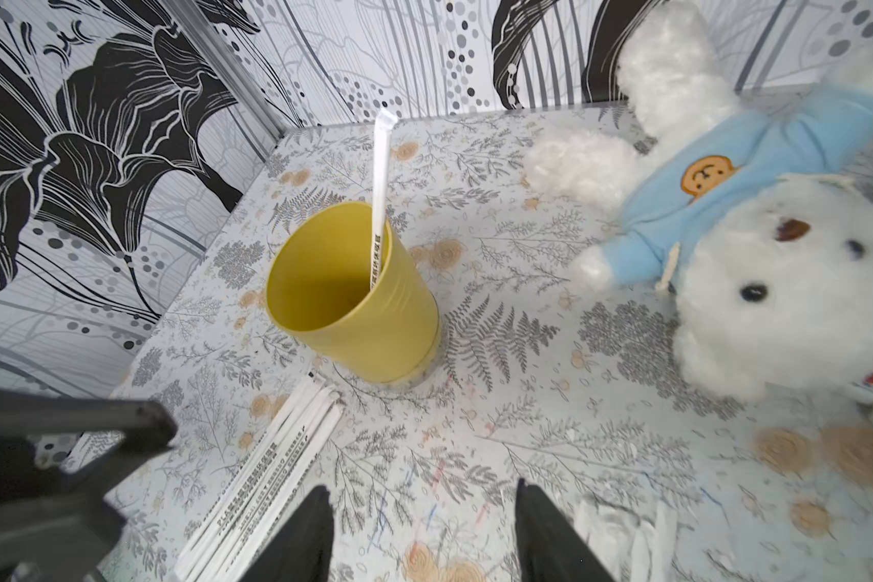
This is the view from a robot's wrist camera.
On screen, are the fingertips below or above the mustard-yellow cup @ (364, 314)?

below

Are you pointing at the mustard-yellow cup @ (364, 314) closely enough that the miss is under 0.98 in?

no

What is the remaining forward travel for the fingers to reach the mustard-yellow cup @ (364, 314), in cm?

15 cm

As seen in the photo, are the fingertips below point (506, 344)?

yes

